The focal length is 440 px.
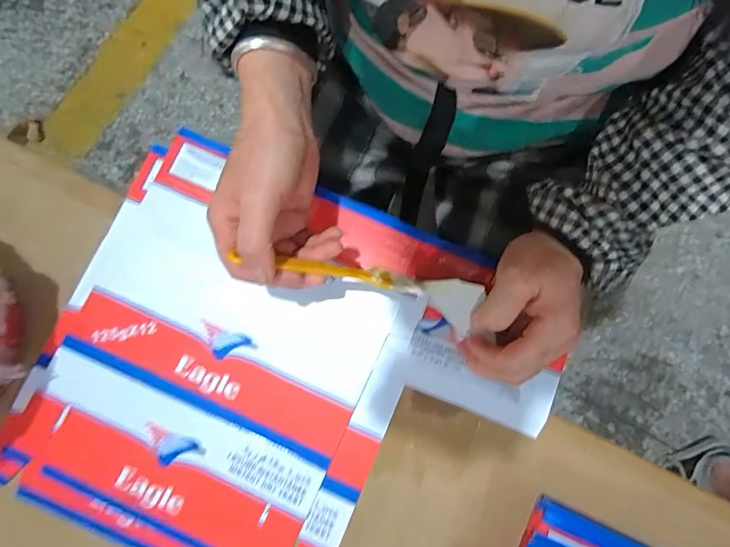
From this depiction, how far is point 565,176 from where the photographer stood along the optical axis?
36.0 cm

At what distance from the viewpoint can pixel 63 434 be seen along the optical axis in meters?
0.356

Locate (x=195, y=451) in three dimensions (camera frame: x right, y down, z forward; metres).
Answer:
(-0.129, 0.138, 0.345)

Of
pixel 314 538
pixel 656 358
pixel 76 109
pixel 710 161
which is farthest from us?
pixel 76 109

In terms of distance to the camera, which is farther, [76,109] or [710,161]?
[76,109]

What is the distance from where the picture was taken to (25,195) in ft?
1.359

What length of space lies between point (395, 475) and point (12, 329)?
317 mm

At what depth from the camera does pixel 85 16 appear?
1.398 m

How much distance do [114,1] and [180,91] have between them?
0.417 metres

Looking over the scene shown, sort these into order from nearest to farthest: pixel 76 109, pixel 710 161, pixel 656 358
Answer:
pixel 710 161
pixel 656 358
pixel 76 109

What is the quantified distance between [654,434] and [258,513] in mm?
1026

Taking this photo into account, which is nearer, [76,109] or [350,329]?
[350,329]

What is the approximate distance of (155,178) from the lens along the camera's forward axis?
38.2cm

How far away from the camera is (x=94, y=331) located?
0.365m

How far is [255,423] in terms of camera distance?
345 mm

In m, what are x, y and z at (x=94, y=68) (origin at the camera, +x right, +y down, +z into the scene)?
(-0.797, -0.607, 1.358)

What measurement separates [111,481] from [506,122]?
0.425 metres

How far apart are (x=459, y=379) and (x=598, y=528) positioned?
14.2 centimetres

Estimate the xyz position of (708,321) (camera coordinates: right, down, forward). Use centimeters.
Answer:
(88.7, 12.6, 107.2)

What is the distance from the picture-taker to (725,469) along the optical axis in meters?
0.834

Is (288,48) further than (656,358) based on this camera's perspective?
No

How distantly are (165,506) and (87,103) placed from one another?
53.02 inches

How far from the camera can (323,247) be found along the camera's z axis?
0.311 metres
